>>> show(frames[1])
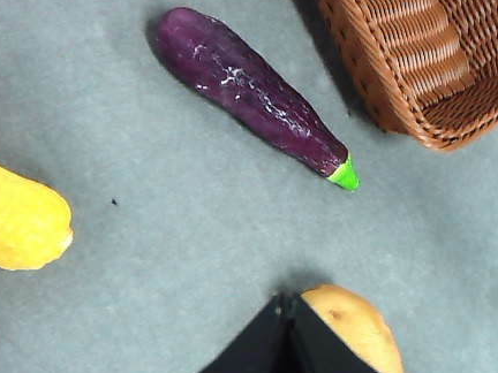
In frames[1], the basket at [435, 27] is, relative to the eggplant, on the right.
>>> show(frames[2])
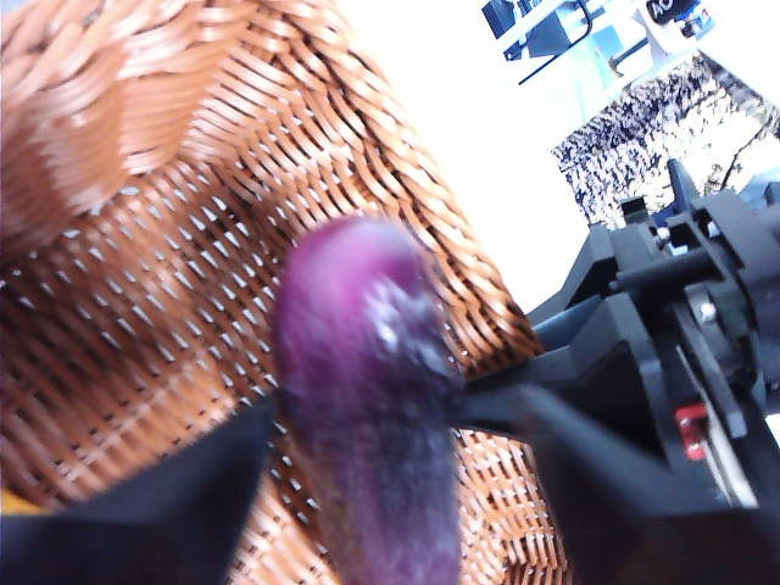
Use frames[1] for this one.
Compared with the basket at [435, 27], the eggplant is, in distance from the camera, closer.
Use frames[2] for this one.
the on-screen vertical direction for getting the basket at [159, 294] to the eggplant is down
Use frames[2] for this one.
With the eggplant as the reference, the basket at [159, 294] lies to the left in the picture.
